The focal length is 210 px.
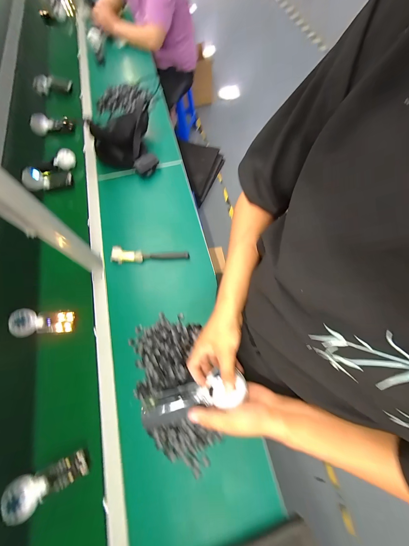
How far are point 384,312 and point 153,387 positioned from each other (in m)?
0.55

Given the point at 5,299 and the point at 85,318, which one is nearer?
the point at 5,299

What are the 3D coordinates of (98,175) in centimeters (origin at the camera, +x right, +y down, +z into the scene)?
(-41.7, -38.1, 80.1)

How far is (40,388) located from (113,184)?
0.79 m

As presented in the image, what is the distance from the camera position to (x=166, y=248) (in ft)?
2.68

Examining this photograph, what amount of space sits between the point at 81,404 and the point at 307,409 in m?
0.78

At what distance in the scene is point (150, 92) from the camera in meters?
0.98

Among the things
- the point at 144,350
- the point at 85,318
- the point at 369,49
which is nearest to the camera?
the point at 369,49

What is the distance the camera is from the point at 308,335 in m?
0.23

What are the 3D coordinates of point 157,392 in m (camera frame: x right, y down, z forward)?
(-0.124, 0.308, 0.552)

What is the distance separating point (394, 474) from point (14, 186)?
2.323 feet

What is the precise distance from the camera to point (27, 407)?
69.2 cm

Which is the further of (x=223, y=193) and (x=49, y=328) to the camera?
(x=223, y=193)

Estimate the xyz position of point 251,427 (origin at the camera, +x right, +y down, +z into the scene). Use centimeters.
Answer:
(6.6, 21.7, 30.5)

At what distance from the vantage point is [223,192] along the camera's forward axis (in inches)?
65.03

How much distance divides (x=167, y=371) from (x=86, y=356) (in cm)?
48.6

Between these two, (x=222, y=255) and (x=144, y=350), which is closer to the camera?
(x=144, y=350)

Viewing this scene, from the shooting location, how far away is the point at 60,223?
0.49 metres

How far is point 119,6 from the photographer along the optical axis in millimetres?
1152

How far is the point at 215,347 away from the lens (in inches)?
13.15

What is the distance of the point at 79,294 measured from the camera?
928 millimetres

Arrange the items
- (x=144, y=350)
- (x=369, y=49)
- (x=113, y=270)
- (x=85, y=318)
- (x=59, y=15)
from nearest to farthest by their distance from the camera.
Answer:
(x=369, y=49)
(x=144, y=350)
(x=113, y=270)
(x=85, y=318)
(x=59, y=15)

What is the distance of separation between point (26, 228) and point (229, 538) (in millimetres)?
766
